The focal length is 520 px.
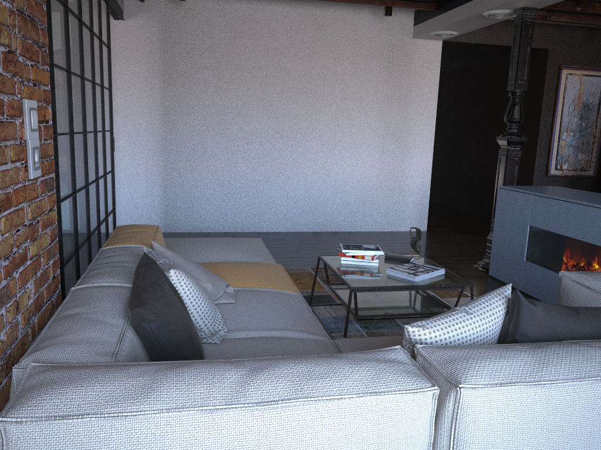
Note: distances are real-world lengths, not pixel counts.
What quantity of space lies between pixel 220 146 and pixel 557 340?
4.98 meters

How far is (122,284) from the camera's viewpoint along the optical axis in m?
2.05

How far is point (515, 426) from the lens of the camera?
1.35 metres

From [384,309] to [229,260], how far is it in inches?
43.8

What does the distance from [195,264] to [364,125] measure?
4372mm

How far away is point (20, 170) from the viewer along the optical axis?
5.42ft

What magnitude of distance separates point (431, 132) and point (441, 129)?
10.6 ft

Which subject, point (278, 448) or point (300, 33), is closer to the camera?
point (278, 448)

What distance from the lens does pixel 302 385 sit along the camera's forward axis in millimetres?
1280

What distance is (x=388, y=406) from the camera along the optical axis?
4.20 feet

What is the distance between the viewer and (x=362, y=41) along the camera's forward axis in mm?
6262

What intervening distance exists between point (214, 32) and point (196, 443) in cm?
549

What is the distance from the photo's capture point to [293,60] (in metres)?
6.14

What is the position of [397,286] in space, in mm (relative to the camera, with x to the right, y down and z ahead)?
(549, 330, 2961)

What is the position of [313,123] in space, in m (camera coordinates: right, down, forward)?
(0.15, -1.28, 6.33)

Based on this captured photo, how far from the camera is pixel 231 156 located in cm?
620

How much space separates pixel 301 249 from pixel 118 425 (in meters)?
4.47

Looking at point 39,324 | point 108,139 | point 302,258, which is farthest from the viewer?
point 302,258

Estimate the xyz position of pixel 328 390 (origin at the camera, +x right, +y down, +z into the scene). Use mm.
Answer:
(68, 398, 1275)

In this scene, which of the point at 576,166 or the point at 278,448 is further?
the point at 576,166

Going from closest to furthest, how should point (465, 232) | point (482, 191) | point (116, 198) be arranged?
point (116, 198)
point (465, 232)
point (482, 191)

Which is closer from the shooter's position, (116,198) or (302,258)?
(302,258)

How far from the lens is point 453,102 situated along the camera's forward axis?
364 inches
